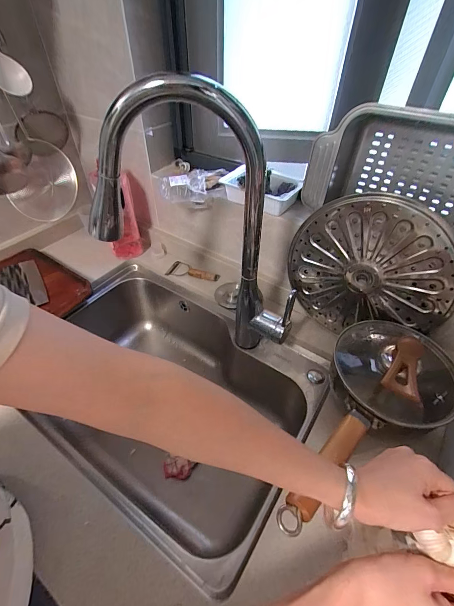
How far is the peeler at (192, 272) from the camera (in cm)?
75.8
